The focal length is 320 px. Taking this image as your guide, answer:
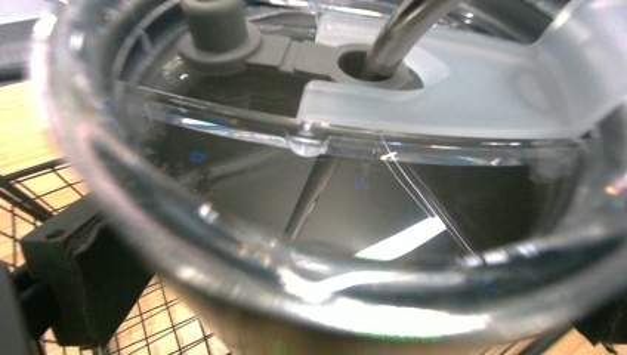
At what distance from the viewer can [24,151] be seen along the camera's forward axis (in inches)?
9.15

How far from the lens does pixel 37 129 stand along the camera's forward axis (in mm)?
245

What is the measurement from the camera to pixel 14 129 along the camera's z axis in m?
0.24

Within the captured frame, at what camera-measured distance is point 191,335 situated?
17.0 centimetres

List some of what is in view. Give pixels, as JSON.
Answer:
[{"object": "metal straw", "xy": [402, 34]}, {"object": "lidded tumbler", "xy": [355, 184]}]

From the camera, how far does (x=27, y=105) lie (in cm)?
25.9
